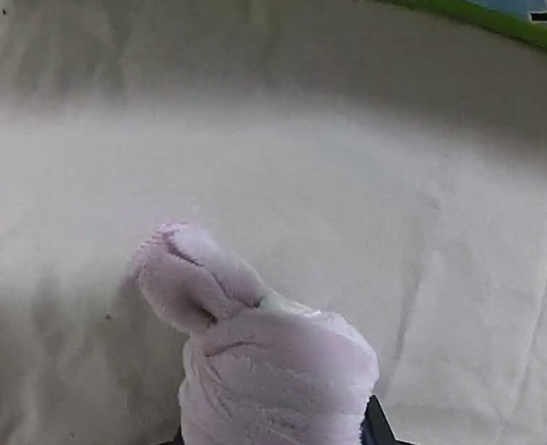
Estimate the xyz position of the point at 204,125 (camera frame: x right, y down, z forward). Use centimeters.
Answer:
(-2.1, -3.0, 13.3)

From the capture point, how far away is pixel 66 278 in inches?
4.94

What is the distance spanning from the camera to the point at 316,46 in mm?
136

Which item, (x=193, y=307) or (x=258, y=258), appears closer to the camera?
(x=193, y=307)

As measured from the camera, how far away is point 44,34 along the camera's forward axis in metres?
0.137

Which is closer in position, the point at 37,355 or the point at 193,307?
the point at 193,307

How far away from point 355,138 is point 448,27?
0.195ft

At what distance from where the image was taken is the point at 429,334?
0.124 metres

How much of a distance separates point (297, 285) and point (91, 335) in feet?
0.213

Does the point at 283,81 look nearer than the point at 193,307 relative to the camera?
No

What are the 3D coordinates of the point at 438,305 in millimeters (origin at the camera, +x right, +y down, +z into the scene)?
(50, 24, 125)

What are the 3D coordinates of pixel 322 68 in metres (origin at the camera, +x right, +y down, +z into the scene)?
(0.016, -0.050, 0.135)

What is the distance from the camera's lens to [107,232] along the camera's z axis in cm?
12.8

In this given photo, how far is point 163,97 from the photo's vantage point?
13.4cm

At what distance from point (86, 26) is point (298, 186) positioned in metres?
0.097

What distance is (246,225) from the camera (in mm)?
128

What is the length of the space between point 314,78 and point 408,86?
31 mm

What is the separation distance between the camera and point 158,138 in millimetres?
132

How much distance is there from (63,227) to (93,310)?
2.8cm

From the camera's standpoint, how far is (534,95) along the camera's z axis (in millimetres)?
135
